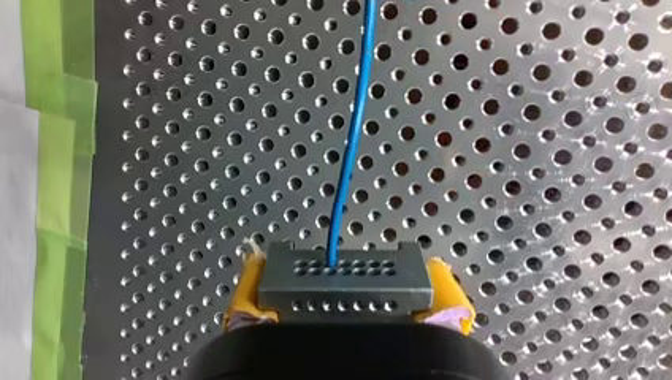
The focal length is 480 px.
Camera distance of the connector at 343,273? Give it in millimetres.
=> I'd say 116 millimetres.
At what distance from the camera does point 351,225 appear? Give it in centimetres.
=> Roughly 28.4 centimetres from the viewpoint.
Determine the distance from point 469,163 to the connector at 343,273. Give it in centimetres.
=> Roughly 16.4 centimetres.
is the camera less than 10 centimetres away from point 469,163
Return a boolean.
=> false
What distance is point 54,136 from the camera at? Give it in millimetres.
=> It's 310 millimetres away.
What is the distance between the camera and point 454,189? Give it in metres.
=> It's 0.264 metres away.
